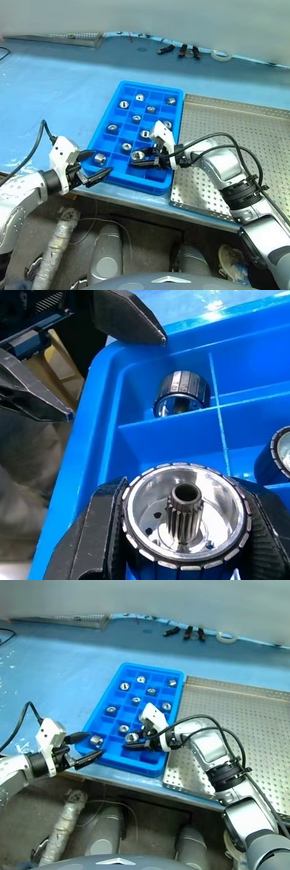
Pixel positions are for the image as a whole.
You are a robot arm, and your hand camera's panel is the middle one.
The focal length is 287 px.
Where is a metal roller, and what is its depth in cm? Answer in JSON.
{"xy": [183, 532], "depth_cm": 7.3}
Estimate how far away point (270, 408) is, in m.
0.14
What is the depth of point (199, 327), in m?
0.16
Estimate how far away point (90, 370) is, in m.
0.17
